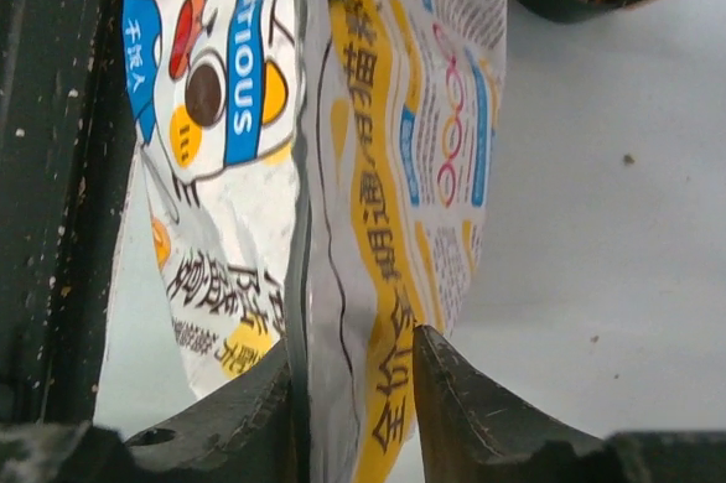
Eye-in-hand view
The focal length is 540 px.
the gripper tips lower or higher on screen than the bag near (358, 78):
lower
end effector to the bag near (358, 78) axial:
6.2cm
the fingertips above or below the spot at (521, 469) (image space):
above
